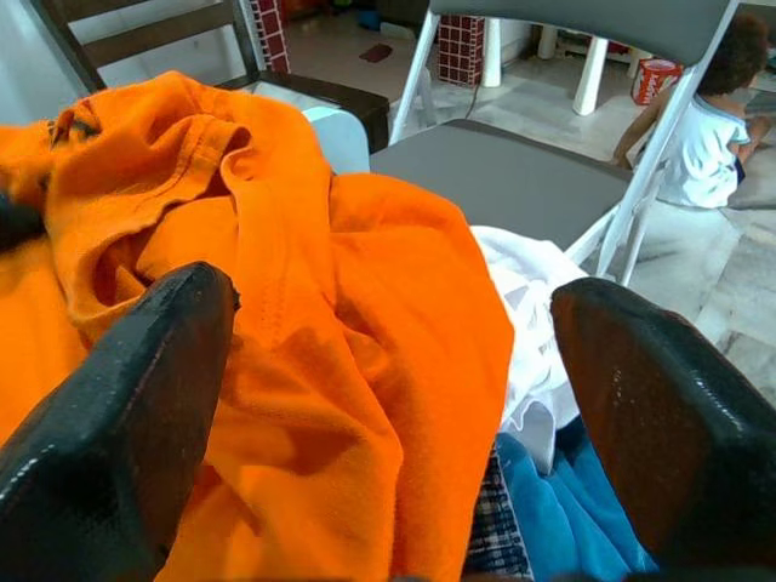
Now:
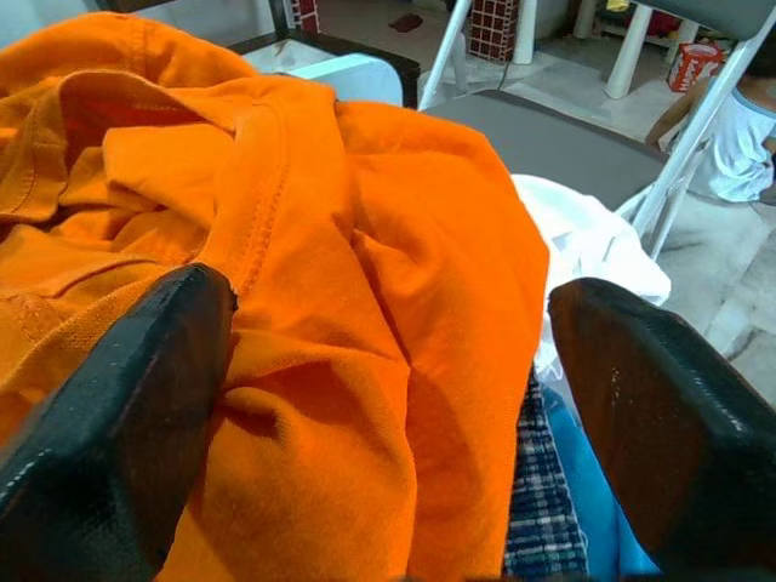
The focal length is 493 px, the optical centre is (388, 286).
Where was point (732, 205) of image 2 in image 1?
[703, 211]
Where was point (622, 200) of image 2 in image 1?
[592, 222]
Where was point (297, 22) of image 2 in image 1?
[268, 63]
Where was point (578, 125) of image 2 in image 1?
[546, 149]
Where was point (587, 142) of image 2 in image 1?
[555, 165]
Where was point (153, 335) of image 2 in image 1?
on the gripper
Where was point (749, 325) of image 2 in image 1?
[728, 329]
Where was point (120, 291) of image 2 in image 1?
hidden
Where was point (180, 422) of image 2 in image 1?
on the gripper
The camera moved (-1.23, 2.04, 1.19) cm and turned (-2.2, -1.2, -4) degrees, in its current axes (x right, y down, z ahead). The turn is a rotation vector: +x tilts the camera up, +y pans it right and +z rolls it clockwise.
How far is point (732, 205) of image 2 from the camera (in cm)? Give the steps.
Same point in image 1: (703, 211)
Lens distortion: small
Without the rotation = (703, 211) rotated by (2.2, 1.2, 4) degrees = (725, 213)
Shift in y = 213 − 205 = 8 px, too small to triangulate
Depth ≈ 114.2 cm
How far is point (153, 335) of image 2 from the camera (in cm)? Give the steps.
Same point in image 1: it moves with the camera, so can't triangulate
Depth ≈ 7.0 cm
